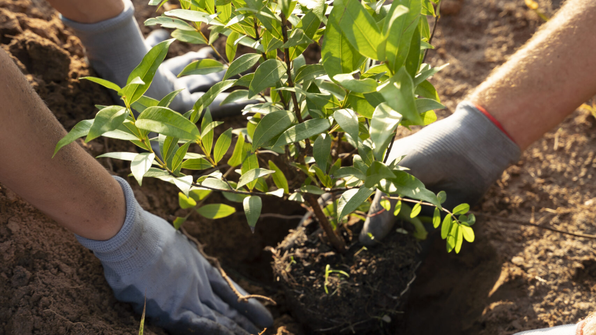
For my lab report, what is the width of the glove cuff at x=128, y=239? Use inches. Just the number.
3.2

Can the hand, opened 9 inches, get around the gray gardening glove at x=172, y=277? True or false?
True.

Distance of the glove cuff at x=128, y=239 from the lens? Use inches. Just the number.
18.3

